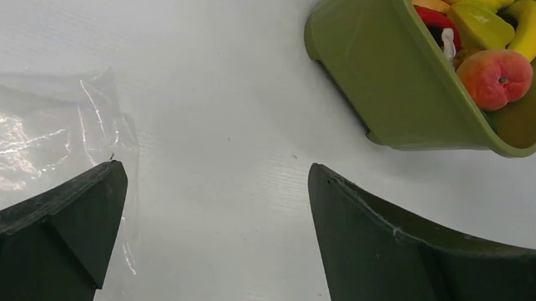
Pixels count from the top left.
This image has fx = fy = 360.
Q1. With respect to the gripper, is the food at pixel (496,73) located on the left or on the right?
A1. right

Q2. Give the lateral move that would center the gripper on the green tub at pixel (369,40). In cm, please.
A2. right by 15.4

Q3. Along the approach vector, what's the offset from the TCP to the green tub (cm)? Leave out the unit.
A3. 23.3

